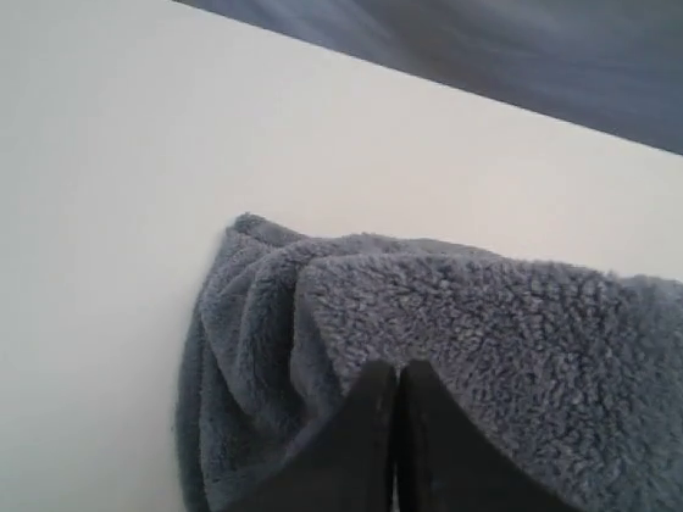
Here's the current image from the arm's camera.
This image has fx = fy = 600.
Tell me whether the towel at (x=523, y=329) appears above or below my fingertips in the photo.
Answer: above
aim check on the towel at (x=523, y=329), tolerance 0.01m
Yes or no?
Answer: no
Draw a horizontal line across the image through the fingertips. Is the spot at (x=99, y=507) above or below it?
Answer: below
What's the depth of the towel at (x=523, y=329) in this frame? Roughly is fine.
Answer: 0.15m
